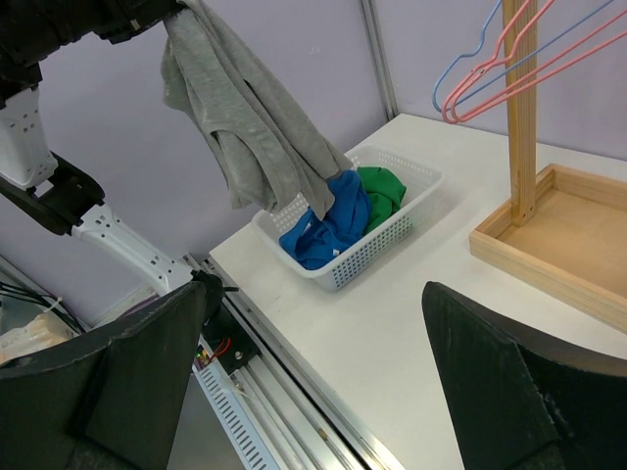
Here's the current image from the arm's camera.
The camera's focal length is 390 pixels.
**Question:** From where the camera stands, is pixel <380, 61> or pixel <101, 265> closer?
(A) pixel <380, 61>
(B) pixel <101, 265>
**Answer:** B

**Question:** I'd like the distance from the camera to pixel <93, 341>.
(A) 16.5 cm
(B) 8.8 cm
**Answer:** B

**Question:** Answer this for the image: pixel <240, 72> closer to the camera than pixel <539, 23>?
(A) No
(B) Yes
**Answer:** B

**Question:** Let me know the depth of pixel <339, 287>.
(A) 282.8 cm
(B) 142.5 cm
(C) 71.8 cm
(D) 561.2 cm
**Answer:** C

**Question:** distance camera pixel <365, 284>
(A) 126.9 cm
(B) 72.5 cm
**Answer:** B

